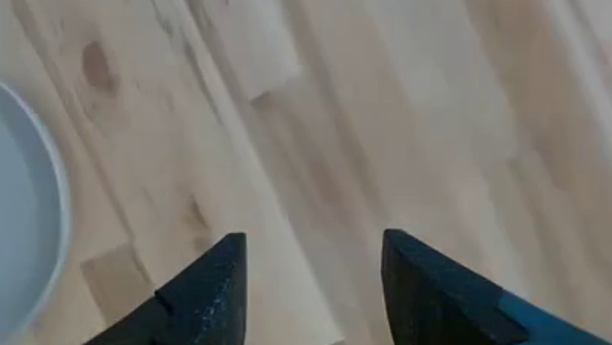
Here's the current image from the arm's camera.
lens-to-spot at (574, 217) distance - 26.0 centimeters.
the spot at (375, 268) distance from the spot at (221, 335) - 20.9 centimeters.
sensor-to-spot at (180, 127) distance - 27.9 centimeters.
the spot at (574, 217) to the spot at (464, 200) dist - 5.5 centimeters.
